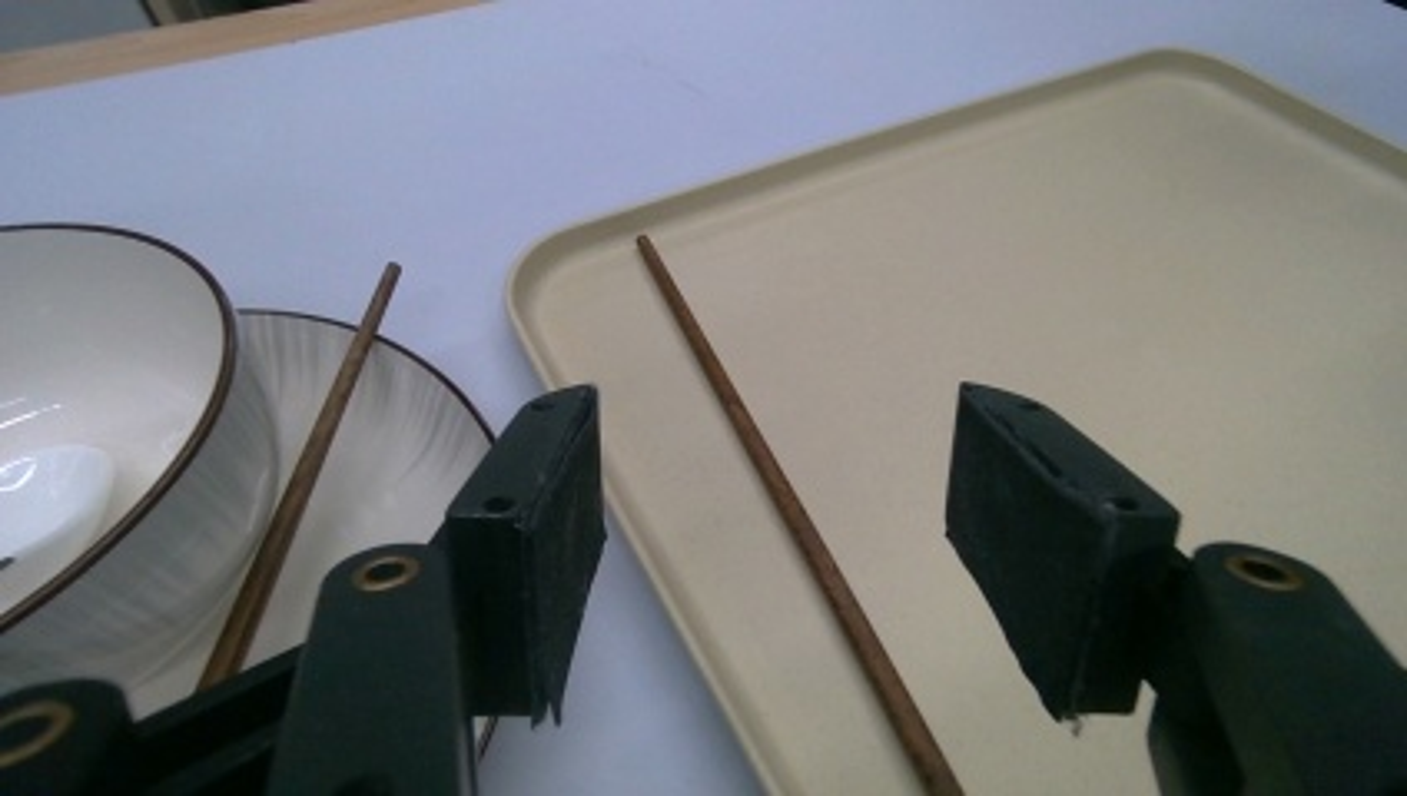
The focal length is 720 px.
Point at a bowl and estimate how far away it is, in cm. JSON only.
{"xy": [131, 383], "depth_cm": 17.8}
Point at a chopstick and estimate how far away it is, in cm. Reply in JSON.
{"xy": [907, 721], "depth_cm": 16.9}
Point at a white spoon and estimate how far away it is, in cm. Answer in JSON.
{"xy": [54, 479], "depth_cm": 17.2}
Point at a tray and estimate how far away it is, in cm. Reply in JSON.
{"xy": [1110, 243], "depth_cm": 28.3}
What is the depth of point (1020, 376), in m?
0.239
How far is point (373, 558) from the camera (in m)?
0.071
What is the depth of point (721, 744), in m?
0.168
